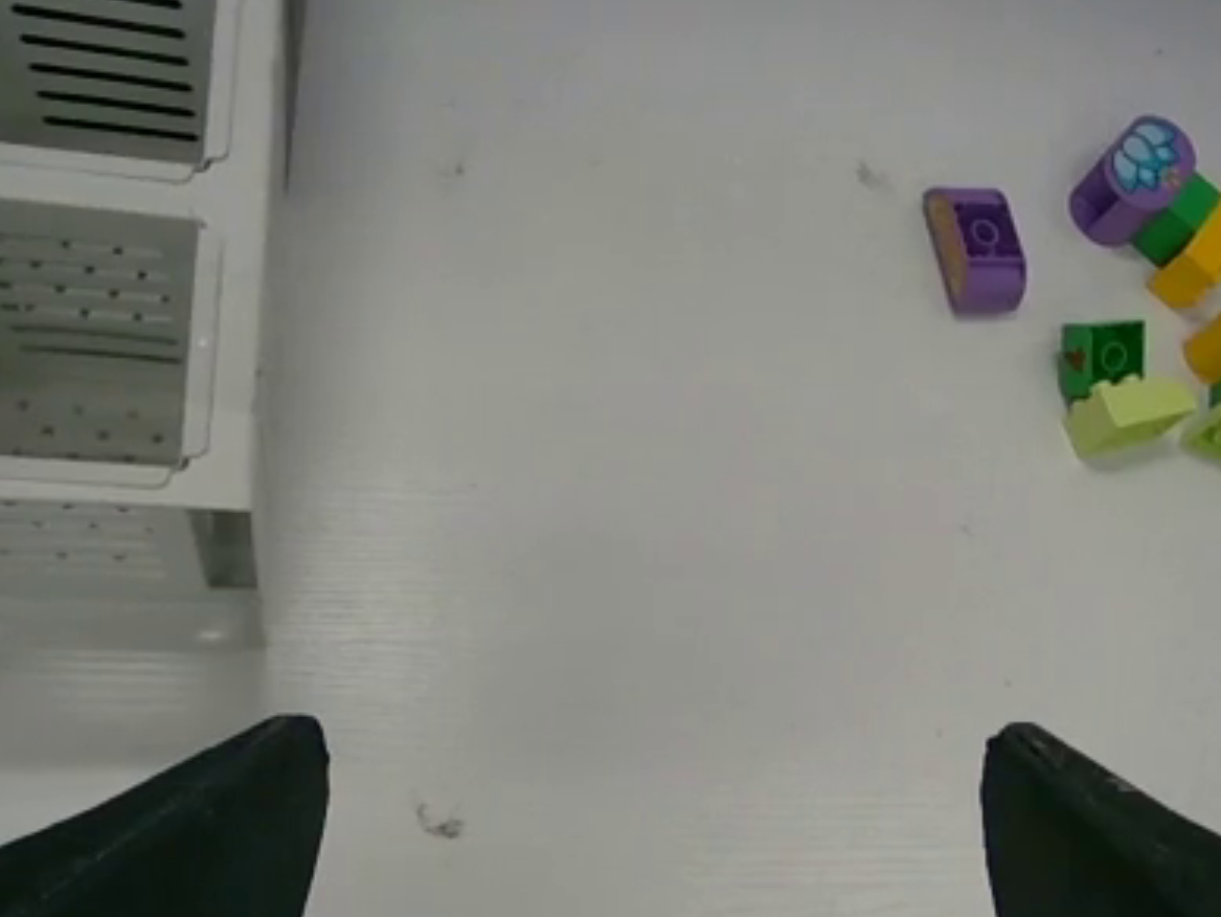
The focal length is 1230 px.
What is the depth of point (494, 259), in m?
0.504
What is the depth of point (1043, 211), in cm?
59.5
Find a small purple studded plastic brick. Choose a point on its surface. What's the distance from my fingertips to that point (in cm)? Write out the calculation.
Where the fingertips would meet: at (644, 744), depth ≈ 14.9 cm
Small purple studded plastic brick: at (1137, 174), depth ≈ 57.5 cm
Forward = object depth - fingertip depth = 57.5 - 14.9 = 42.6 cm
Right of the fingertips ≈ 21.7 cm
Down from the fingertips ≈ -22.0 cm
Distance = √(forward² + right² + down²) = √(42.6² + 21.7² + (-22.0)²) = 52.6 cm
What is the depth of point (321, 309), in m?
0.477
